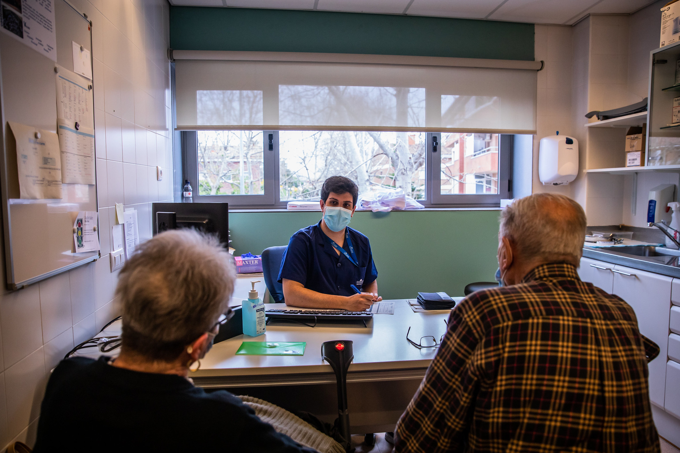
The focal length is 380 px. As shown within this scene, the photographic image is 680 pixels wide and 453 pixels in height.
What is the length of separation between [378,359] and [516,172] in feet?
9.91

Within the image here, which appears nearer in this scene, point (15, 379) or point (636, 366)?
point (636, 366)

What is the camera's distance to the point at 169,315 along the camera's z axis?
72 centimetres

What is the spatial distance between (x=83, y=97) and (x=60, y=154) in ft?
1.11

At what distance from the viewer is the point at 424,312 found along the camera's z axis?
183cm

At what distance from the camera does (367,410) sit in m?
1.55

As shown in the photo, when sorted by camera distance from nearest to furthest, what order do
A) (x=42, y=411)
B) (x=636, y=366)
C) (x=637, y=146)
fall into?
1. (x=42, y=411)
2. (x=636, y=366)
3. (x=637, y=146)

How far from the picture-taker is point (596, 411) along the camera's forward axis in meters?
0.83

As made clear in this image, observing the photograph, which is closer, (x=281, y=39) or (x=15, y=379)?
(x=15, y=379)

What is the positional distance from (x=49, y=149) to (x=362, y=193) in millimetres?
2547

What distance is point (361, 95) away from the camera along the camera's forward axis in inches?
128

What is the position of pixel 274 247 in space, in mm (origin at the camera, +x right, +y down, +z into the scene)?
(-407, 133, 2375)

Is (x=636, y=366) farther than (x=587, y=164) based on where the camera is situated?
No

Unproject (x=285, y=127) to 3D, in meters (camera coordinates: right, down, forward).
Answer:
(-0.46, -0.83, 3.21)

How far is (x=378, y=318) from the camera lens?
1738 millimetres

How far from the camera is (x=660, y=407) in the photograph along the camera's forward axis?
224cm

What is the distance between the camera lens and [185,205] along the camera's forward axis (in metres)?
1.84

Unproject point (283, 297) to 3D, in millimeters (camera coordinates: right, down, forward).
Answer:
(-344, 429, 2301)

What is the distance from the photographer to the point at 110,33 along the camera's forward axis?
194 centimetres

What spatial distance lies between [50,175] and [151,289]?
0.99m

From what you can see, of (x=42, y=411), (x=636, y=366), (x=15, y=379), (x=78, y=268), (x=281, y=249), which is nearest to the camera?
(x=42, y=411)

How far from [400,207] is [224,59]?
192 centimetres

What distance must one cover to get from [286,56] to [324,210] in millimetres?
1685
